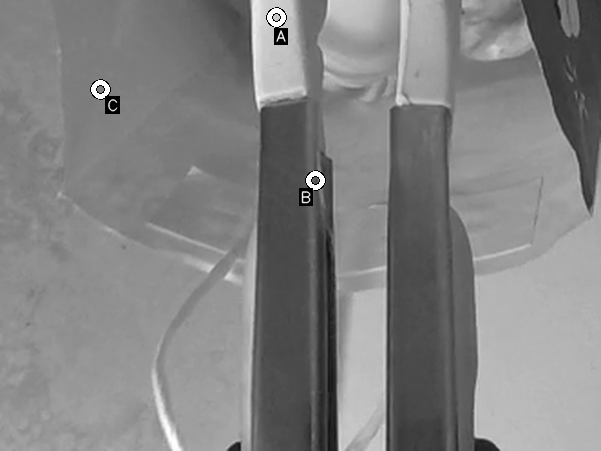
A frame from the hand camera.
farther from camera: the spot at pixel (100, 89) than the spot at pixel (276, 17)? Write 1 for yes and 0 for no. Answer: 1
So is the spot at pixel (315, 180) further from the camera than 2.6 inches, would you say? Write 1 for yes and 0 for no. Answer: 1
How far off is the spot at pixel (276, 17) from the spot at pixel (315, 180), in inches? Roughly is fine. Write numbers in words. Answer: One inch.
